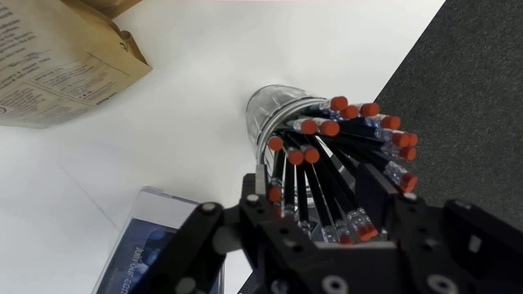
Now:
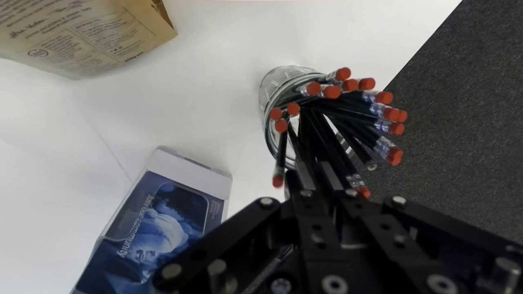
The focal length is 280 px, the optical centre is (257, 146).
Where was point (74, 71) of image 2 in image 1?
[40, 121]
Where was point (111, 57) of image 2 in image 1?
[81, 103]
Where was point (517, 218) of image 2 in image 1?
[506, 202]
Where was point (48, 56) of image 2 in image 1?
[6, 112]
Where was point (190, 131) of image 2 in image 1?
[176, 167]
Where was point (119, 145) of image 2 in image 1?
[100, 192]
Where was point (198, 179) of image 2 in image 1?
hidden
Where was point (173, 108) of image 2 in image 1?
[155, 146]
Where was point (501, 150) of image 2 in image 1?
[484, 138]
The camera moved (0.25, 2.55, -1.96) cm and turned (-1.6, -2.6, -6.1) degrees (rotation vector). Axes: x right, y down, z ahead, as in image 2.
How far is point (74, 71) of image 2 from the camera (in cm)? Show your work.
In image 1: (40, 121)
Lens distortion: small
With the camera's turn undone = (40, 121) rotated by (1.6, 2.6, 6.1) degrees = (63, 92)
Parallax in y = 92 - 71 = 21 px
Pixels from centre = 92 - 146 = -54 px
Depth = (focal length * move down - pixels from centre * move ahead) / parallax = (280 * 2.55 - (-54) * (-1.96)) / 21 = (714 - 105.84) / 21 = 608.16 / 21 = 29.0 cm
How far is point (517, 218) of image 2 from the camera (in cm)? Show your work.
In image 1: (506, 202)
Lens distortion: small
With the camera's turn undone = (506, 202) rotated by (1.6, 2.6, 6.1) degrees = (521, 224)
Parallax in y = 224 - 218 = 6 px, too small to triangulate
Estimated depth ~ 141.7 cm
